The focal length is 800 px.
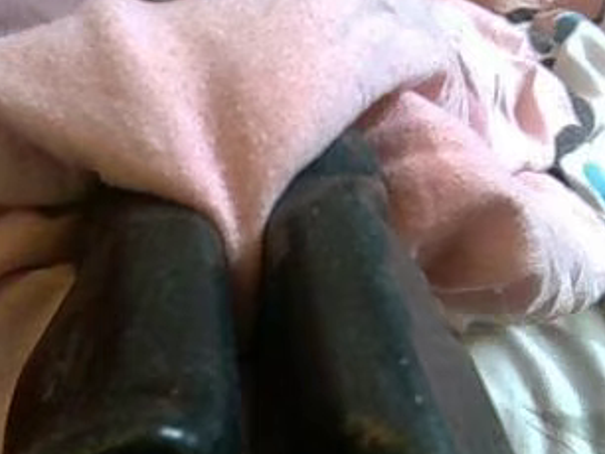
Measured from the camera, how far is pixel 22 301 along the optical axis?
0.089 meters

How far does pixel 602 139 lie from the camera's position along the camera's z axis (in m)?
0.328

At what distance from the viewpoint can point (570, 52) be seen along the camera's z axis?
36.0cm

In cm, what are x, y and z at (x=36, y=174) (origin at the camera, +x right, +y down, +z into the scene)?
(-2.9, -0.6, 8.5)

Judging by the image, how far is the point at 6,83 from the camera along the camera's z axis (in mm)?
80

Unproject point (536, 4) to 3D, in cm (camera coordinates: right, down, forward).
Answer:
(13.7, -13.1, 49.7)

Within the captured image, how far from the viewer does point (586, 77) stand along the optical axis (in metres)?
0.351

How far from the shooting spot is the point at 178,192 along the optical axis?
7.0cm

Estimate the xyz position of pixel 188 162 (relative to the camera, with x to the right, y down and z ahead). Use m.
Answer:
(-0.011, -0.006, 0.071)

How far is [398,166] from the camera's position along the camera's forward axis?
99 mm

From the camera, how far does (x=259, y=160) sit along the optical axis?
0.074 m

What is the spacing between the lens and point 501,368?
14.38 inches
